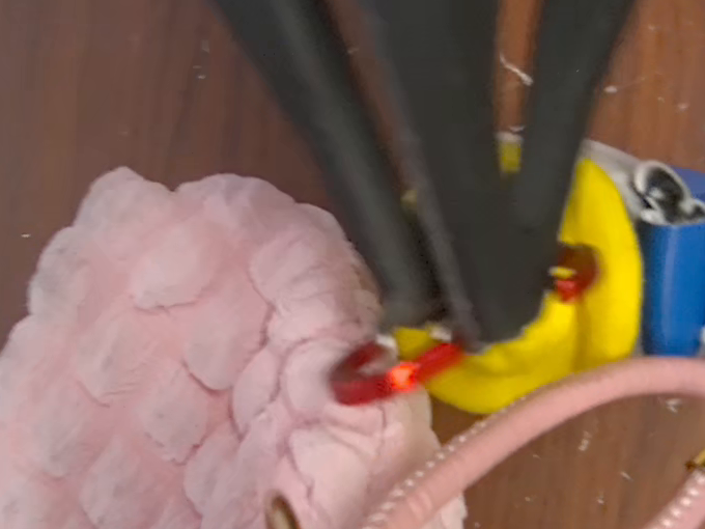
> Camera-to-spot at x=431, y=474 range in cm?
Approx. 11.1 centimeters
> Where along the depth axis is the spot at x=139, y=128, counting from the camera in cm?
Approx. 26.9 centimeters
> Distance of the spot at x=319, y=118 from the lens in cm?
Approx. 10.5 centimeters
